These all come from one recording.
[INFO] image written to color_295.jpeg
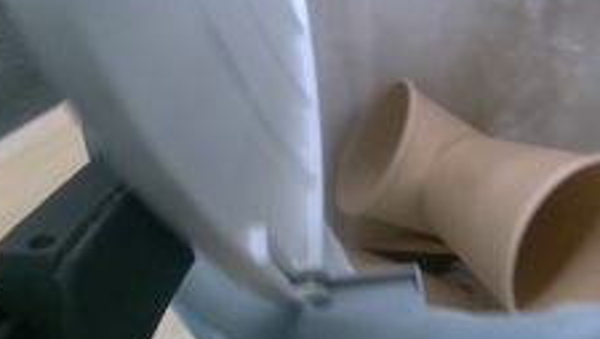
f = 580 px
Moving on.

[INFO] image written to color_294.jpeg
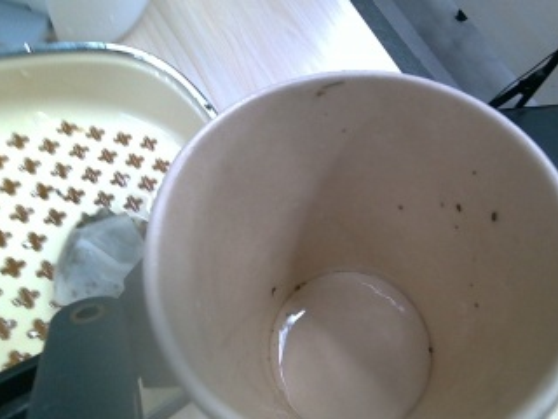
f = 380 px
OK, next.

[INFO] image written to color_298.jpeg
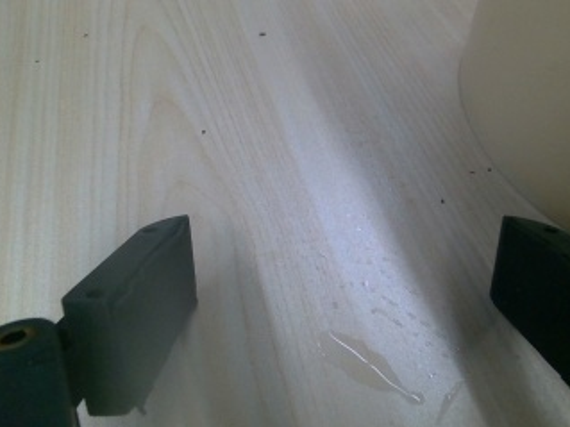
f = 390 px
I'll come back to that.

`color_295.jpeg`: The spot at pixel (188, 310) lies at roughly 14 cm from the camera.
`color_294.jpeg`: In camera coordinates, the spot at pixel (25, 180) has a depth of 16 cm.
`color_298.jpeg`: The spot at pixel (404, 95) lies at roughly 14 cm from the camera.
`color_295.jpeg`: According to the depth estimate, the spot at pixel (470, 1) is 26 cm from the camera.
